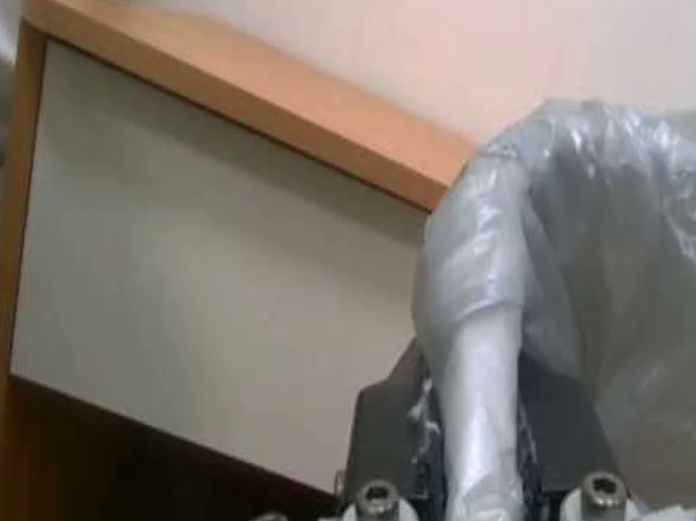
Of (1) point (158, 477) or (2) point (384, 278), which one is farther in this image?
(1) point (158, 477)

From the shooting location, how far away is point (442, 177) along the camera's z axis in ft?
1.049

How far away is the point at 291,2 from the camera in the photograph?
61.6 centimetres

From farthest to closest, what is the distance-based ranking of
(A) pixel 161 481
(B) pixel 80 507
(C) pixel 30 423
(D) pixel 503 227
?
(A) pixel 161 481 > (B) pixel 80 507 > (C) pixel 30 423 > (D) pixel 503 227

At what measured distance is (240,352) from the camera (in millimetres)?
342

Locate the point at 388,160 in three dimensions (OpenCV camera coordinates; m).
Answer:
(0.022, -0.038, 0.301)

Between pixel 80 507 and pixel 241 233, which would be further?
pixel 80 507

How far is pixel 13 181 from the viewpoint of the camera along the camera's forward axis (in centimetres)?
33.2

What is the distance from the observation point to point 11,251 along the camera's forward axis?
34.0cm

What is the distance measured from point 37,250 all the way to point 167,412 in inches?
3.80

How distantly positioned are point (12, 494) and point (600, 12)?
612 millimetres

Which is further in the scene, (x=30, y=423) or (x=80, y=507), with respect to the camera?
(x=80, y=507)

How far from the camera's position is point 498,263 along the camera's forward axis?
0.129m

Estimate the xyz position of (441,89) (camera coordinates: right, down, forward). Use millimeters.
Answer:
(102, -136, 623)

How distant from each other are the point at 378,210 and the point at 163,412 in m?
0.158

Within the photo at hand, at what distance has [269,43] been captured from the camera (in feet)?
2.050

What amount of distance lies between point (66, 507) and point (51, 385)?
185 mm

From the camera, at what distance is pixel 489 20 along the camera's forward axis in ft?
1.988

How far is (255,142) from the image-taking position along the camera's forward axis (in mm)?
316

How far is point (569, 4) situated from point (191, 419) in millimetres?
491

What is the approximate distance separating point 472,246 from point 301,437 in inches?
9.41

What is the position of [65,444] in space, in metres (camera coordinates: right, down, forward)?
(-0.217, 0.108, 0.466)

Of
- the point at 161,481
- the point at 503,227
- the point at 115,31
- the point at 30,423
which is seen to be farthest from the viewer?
the point at 161,481
